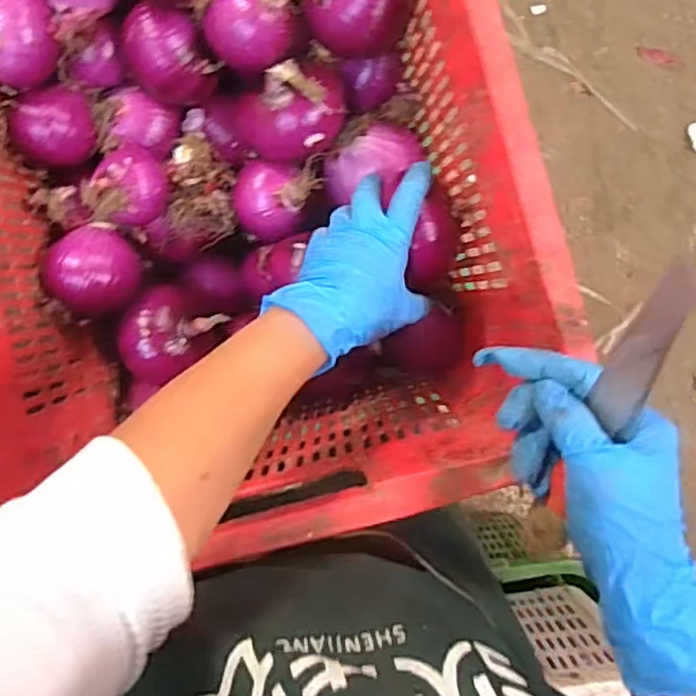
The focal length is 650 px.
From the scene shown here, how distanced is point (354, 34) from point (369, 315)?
0.751ft

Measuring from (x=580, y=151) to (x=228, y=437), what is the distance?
1.140 metres

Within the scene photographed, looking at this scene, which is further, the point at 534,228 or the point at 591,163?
the point at 591,163

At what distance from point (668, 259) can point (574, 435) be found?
1.064m

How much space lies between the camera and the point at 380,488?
1.438ft

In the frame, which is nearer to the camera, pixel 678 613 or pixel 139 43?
pixel 678 613

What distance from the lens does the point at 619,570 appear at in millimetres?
342

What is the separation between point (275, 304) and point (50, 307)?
25.2cm

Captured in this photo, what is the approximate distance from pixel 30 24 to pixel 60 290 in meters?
0.222

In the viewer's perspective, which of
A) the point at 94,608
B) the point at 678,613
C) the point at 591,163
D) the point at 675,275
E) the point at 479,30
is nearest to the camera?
the point at 94,608

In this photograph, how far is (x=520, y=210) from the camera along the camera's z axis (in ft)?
1.406

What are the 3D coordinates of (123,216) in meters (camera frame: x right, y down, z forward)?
(-0.193, -0.114, 0.522)

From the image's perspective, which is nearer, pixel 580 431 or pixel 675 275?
pixel 675 275

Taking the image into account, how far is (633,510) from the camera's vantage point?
335 mm

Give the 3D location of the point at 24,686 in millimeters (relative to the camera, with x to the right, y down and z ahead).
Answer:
(-106, 108, 218)

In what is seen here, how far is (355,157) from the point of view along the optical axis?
0.549m

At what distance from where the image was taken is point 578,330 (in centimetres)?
42.5

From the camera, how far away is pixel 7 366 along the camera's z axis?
18.88 inches

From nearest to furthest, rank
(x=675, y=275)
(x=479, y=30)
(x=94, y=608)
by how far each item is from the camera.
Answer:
(x=94, y=608)
(x=675, y=275)
(x=479, y=30)

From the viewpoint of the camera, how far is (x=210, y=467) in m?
0.332

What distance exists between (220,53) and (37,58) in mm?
158

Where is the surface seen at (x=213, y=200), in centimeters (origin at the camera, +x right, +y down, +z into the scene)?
(-12.3, -13.7, 56.5)

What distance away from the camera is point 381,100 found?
0.566m
